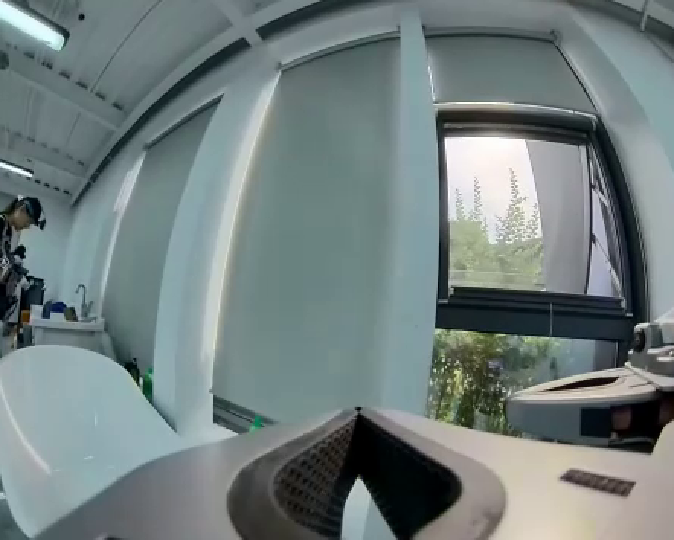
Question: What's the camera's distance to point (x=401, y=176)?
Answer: 54.8cm

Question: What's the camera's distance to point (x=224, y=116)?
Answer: 108.5cm

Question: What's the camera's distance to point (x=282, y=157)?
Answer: 101.7cm

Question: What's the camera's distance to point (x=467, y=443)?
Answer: 5.7cm

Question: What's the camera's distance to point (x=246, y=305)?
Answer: 89.1cm

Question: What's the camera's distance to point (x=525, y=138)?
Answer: 74.4cm

